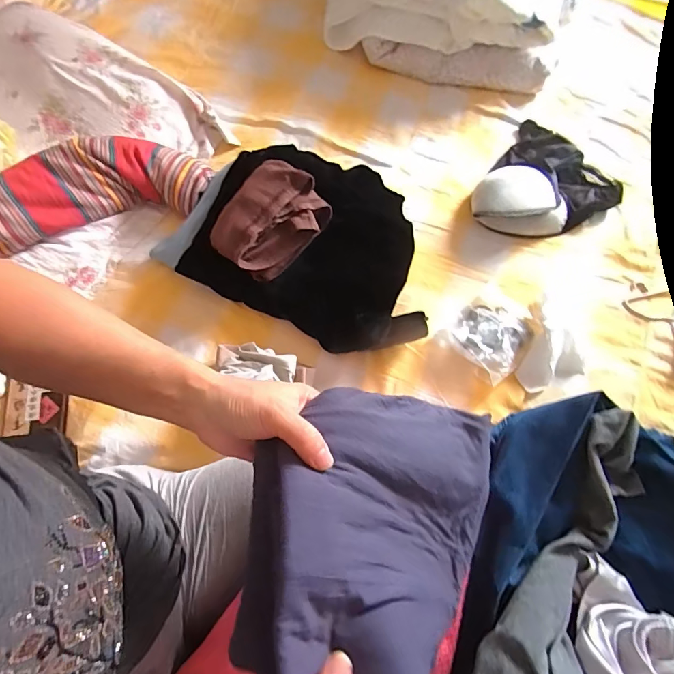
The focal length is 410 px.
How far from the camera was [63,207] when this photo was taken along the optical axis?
1.863ft

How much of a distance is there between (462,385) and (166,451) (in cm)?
40.9

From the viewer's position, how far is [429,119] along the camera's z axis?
29.86 inches

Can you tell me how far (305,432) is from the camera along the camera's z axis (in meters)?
0.292

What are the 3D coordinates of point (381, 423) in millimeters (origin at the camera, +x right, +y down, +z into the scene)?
(36, 71, 335)

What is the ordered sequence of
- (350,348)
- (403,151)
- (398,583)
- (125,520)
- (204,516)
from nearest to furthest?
1. (398,583)
2. (125,520)
3. (204,516)
4. (350,348)
5. (403,151)

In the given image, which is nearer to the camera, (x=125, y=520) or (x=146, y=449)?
(x=125, y=520)

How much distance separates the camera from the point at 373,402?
1.129 feet

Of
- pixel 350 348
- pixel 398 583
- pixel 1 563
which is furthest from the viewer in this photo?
pixel 350 348

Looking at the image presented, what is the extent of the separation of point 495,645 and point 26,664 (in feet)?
1.282

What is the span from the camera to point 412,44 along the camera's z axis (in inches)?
29.34

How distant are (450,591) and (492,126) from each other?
754 millimetres

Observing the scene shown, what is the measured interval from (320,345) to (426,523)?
0.293 m

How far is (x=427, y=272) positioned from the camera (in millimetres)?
641

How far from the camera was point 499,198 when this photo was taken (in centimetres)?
62.5

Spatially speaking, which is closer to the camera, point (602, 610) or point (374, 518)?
point (374, 518)

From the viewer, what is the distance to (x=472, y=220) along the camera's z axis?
0.670 meters

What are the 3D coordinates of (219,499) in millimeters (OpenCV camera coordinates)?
(-122, 169, 421)

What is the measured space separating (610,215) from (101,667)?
2.724 ft

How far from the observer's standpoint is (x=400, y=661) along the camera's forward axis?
26.2 centimetres

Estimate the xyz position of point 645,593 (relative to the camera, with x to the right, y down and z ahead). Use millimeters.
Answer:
(335, 279, 441)

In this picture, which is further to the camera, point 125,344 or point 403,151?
point 403,151

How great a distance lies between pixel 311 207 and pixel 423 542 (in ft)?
1.402
